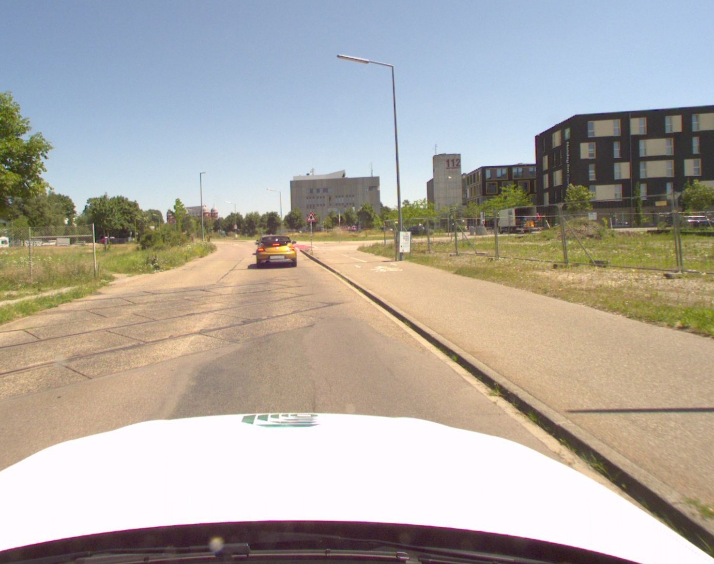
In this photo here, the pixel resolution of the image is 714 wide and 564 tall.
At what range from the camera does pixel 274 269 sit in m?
20.0

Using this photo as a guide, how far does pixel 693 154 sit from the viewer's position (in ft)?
234

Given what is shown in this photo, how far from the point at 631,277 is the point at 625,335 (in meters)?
6.90

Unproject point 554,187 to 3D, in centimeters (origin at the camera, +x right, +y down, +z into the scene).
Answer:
(3045, -1528, 8099)

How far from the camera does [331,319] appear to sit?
8393 millimetres

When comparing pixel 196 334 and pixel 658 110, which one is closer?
pixel 196 334

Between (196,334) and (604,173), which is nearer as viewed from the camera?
(196,334)

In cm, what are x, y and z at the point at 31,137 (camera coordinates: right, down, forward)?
(-1183, -514, 1483)

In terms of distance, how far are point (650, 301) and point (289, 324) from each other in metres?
6.13

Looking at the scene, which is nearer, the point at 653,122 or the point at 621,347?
the point at 621,347

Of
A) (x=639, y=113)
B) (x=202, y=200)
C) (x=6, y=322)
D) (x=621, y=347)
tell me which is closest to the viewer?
(x=621, y=347)

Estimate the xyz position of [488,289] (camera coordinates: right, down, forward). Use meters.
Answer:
(2.79, 0.11, 11.29)

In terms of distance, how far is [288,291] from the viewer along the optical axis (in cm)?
1228

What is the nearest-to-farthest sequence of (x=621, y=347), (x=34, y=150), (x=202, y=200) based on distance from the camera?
(x=621, y=347)
(x=34, y=150)
(x=202, y=200)

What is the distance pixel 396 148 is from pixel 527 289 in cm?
1106

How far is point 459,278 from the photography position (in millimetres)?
13490

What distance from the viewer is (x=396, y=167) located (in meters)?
20.4

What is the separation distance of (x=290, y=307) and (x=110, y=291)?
6.35m

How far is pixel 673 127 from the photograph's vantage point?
7139 cm

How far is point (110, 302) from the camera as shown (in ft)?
34.4

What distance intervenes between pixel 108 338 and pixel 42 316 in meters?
3.15

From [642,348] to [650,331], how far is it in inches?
43.4

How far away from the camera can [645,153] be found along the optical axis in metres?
71.6
